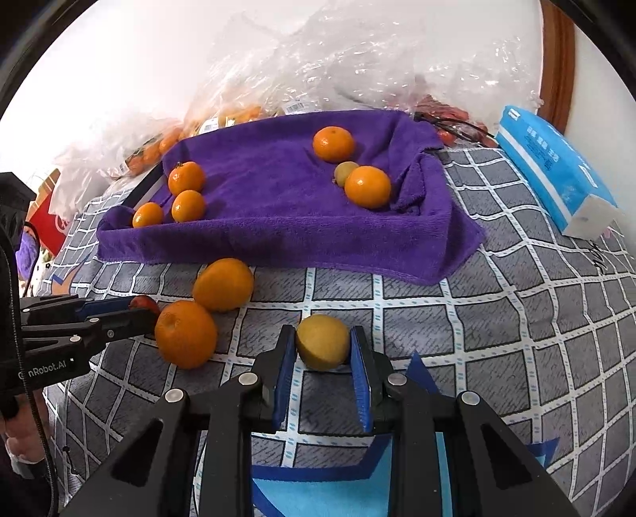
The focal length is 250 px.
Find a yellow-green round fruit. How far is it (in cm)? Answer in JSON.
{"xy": [323, 343], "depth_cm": 10.6}
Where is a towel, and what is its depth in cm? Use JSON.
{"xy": [277, 210], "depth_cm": 19.5}
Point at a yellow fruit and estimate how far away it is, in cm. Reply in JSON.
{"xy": [223, 286], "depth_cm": 13.5}
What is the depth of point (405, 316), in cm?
12.8
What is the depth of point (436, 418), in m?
0.062
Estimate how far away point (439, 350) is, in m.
0.111
